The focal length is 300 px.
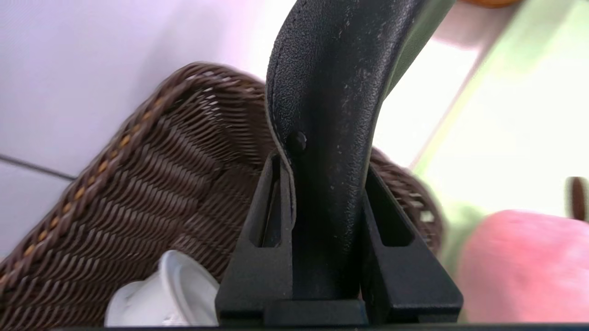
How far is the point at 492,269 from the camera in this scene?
0.568ft

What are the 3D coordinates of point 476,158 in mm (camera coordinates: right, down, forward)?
(161, -8, 261)

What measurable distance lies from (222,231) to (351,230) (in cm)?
19.9

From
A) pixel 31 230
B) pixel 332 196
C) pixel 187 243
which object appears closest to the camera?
pixel 332 196

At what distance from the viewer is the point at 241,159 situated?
276 mm

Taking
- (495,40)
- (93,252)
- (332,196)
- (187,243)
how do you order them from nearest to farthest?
(332,196)
(93,252)
(187,243)
(495,40)

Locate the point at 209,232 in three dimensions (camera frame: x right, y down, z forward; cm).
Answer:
(-7.6, 5.9, 26.8)

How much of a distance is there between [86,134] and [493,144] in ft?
1.047

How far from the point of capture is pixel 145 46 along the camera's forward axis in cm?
18.9

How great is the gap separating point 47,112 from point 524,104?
1.201 feet

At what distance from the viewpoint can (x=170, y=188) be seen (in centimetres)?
24.5

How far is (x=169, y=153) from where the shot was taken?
0.227m

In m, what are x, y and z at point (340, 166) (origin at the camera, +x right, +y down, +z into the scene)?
(0.013, 0.000, 0.085)

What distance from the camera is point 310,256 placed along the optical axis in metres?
0.094

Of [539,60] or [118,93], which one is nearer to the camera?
[118,93]

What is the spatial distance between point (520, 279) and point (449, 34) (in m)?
0.249

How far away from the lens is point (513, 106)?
0.886 feet

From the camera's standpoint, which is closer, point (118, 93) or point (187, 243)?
point (118, 93)

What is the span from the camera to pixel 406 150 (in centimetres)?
27.3

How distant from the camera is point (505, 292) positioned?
164mm

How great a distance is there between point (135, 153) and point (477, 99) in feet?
0.972
